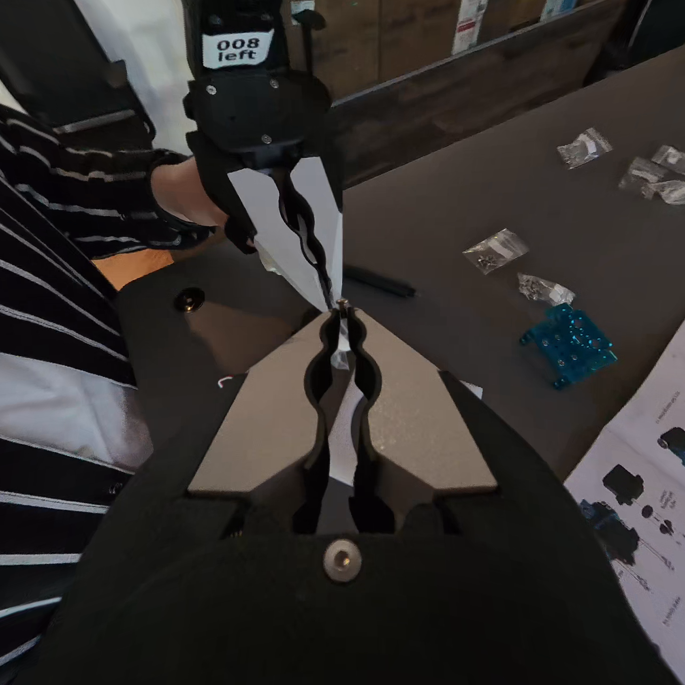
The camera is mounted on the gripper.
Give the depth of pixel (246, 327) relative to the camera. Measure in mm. 343 mm.
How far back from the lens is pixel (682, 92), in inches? 19 in.
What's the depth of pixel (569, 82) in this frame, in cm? 234 cm.
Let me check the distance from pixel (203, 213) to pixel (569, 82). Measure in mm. 3328 mm.
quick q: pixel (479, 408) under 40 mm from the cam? No.
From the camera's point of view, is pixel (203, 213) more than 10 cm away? Yes.
